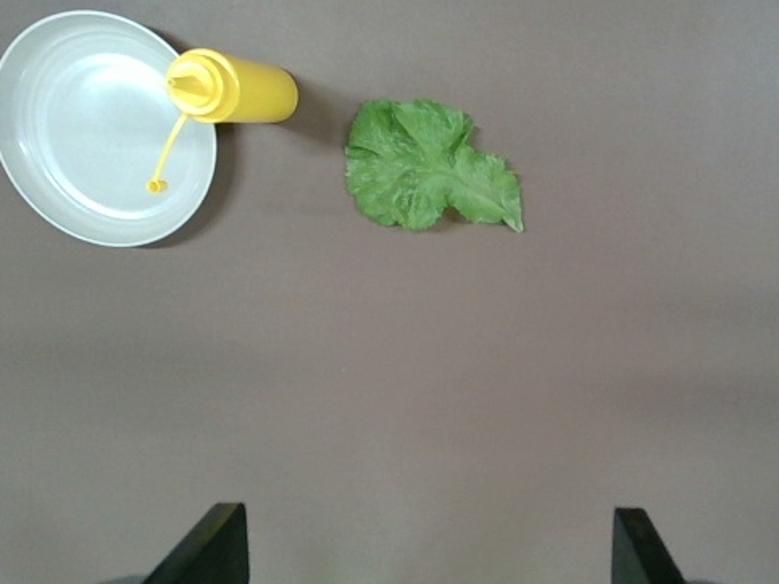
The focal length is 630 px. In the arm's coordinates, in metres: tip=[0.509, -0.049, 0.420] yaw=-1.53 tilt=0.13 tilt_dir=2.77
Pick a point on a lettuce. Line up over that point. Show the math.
Lettuce: at (429, 168)
Going straight down, the gripper lands at: (483, 251)
Gap right in the image ≈ -0.047 m
Gap up in the image ≈ 0.076 m
Image right, in the arm's axes = (cos(yaw), sin(yaw)) = (cos(-1.53), sin(-1.53)) = (0.041, -0.999)
Image up, in the arm's axes = (-sin(yaw), cos(yaw)) = (0.999, 0.041)
Move = gap right × image right + gap up × image up = -0.047 × (0.041, -0.999) + 0.076 × (0.999, 0.041) = (0.074, 0.050) m
New position = tip + move = (0.509, -0.049) + (0.074, 0.050) = (0.583, 0.001) m
Length of the move = √(0.074² + 0.050²) = 0.089 m
Already lined up (within 0.02 m)? 0.089 ≥ 0.02, so no
